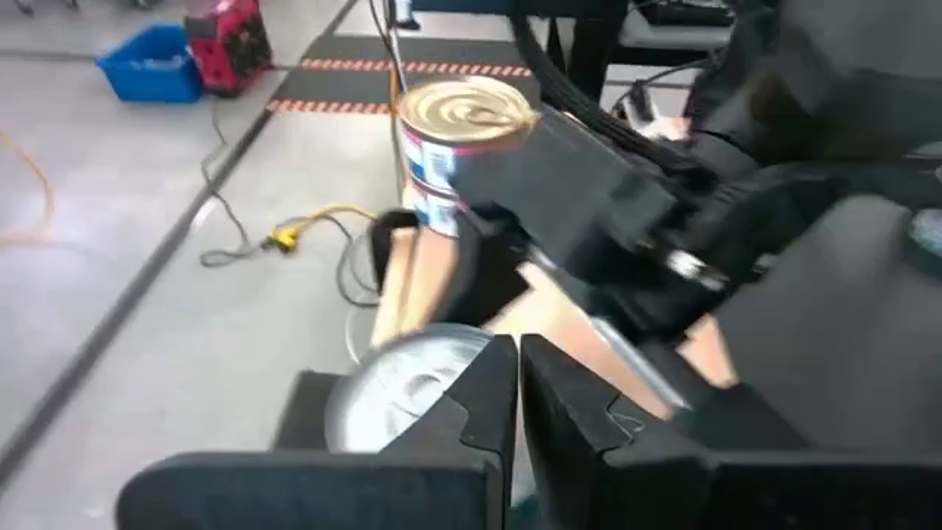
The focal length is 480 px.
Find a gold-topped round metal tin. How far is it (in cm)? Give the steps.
Location: (462, 109)
Edges: (398, 110), (530, 110)
Apparent span = 530 - 398 = 132 px
Physical span ≈ 8.8 cm
Distance = focal length · physical span / apparent span = 480 · 8.8 / 132 = 32.0 cm
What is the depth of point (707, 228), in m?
0.134
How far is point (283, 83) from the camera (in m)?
2.681
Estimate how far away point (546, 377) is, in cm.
8.3
